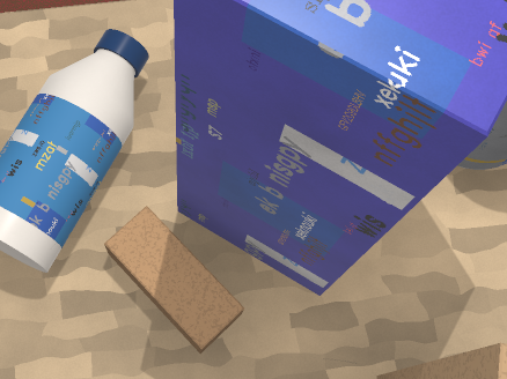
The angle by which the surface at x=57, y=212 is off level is 50°.
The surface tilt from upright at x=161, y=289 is 90°.
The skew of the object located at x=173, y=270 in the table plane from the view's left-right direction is 45°.
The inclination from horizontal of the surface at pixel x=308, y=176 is 90°.
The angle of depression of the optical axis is 73°.
